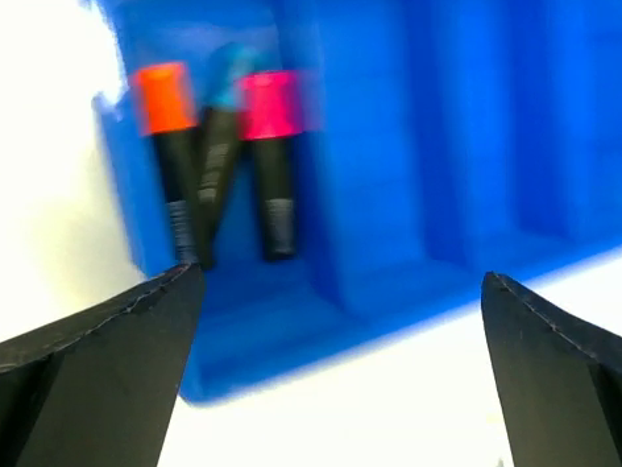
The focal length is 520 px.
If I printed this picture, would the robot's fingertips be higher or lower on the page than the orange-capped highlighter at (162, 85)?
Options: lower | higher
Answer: lower
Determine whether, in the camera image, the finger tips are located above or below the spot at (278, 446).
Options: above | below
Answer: above
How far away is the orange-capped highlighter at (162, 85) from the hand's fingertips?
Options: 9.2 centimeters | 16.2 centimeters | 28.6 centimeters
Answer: 16.2 centimeters
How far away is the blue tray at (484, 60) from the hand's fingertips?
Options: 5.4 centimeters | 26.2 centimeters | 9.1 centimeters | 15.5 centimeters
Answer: 26.2 centimeters
